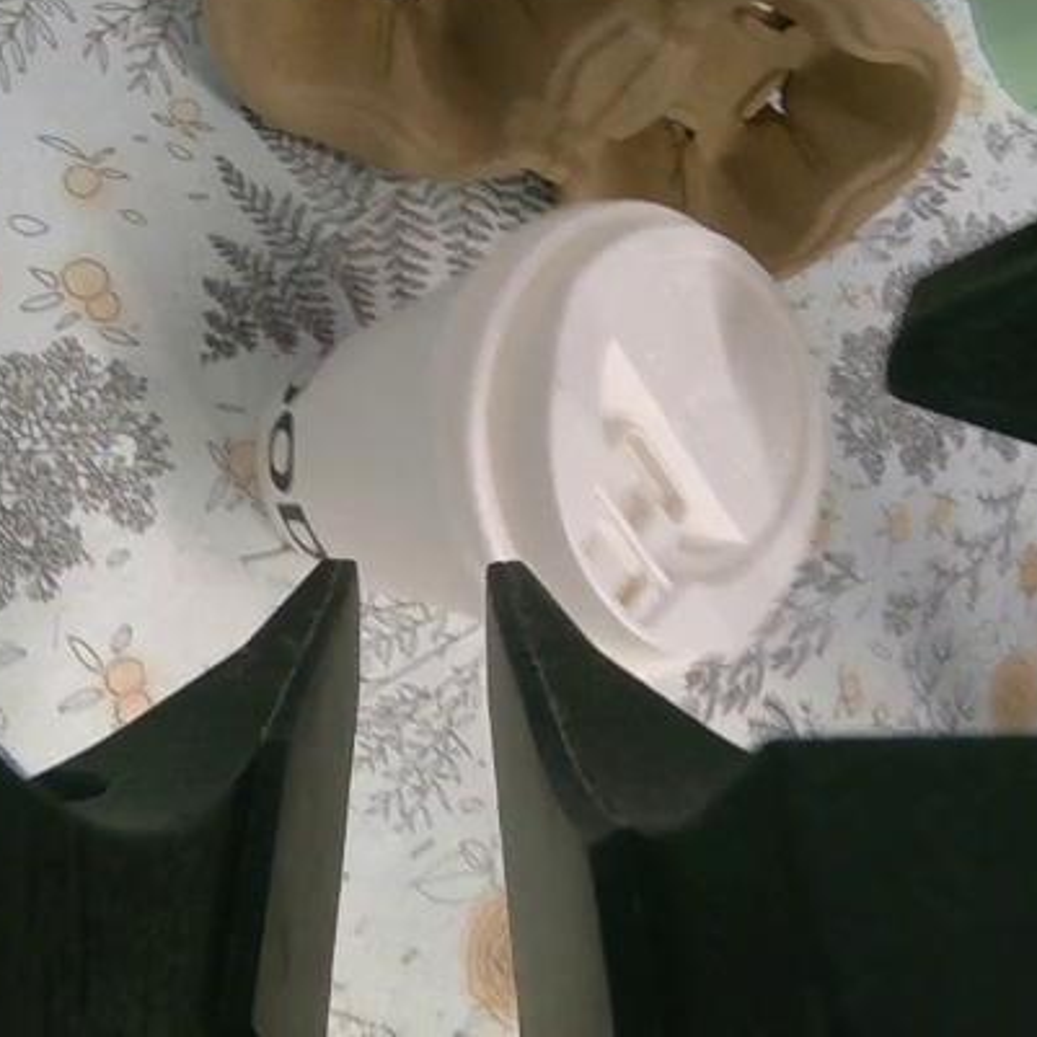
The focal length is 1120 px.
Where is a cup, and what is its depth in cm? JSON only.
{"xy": [562, 422], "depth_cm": 18.4}
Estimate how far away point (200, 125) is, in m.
0.287
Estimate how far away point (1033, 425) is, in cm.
17.8
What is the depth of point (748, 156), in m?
0.368
